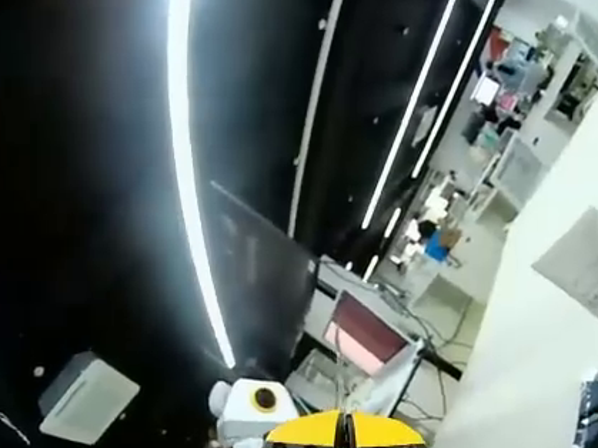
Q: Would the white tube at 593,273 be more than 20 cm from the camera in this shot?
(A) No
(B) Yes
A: A
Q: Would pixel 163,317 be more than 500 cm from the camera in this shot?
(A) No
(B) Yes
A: A
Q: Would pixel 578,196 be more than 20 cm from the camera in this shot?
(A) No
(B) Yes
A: B
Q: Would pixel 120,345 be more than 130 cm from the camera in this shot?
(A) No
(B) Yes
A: B
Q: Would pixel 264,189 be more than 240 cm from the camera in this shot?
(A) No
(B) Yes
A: B
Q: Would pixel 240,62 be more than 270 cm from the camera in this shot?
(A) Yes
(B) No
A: B
